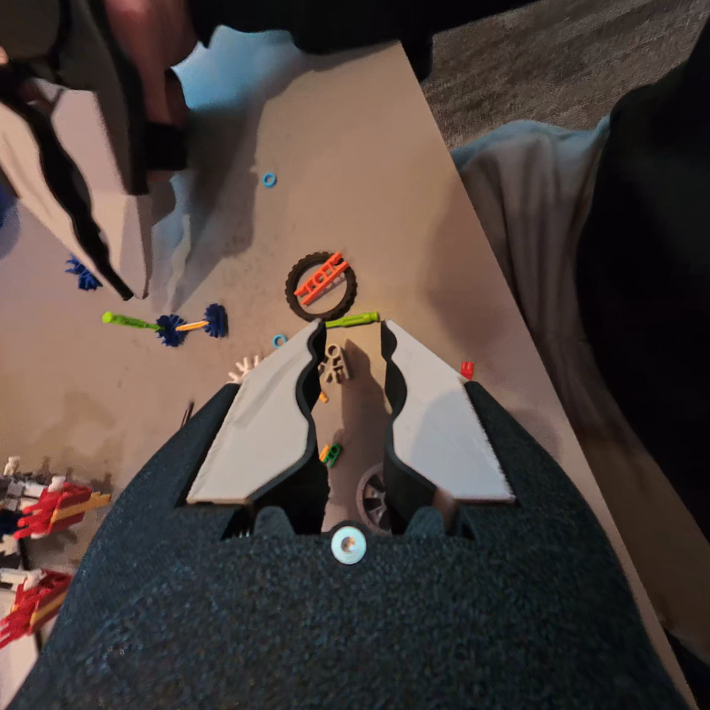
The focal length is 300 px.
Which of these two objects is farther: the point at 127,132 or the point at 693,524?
the point at 693,524

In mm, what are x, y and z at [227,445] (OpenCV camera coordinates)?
(-31, 22, 74)

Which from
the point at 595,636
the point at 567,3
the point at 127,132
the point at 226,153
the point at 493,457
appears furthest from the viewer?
the point at 567,3

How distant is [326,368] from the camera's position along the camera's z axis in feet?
0.60

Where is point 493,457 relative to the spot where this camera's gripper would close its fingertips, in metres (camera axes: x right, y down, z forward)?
(0.033, 0.040, -0.081)

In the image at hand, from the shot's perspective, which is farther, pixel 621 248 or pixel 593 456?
pixel 593 456

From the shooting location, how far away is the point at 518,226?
28.0 cm

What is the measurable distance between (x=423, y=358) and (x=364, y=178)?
0.15 meters

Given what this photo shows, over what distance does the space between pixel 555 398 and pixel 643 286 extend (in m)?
0.10

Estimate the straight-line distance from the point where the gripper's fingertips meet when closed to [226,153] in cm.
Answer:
17.5

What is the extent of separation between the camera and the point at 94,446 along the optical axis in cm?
21.4

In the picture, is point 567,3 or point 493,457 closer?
point 493,457

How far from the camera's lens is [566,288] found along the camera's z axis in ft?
0.86

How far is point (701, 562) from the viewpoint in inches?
8.06

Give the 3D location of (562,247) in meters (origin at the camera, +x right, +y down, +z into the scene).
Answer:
(0.186, -0.096, 0.267)

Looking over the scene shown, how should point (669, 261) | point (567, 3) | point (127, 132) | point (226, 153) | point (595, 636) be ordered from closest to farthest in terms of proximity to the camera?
point (595, 636) → point (127, 132) → point (669, 261) → point (226, 153) → point (567, 3)

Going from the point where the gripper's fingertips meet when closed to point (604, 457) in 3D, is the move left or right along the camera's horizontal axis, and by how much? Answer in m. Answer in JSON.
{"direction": "right", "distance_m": 0.192}

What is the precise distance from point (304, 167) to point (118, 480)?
251 millimetres

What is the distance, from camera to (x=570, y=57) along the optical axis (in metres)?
0.88

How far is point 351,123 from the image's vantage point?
0.656 feet

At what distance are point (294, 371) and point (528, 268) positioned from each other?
267mm

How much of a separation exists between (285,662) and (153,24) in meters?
0.24

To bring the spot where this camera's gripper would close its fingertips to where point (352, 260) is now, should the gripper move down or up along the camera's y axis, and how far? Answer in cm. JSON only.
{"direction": "up", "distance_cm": 4.5}

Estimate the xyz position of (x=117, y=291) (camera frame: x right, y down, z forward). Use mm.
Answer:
(-148, -40, 186)

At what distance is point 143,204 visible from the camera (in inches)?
6.36

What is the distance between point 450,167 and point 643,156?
113mm

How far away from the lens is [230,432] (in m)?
0.08
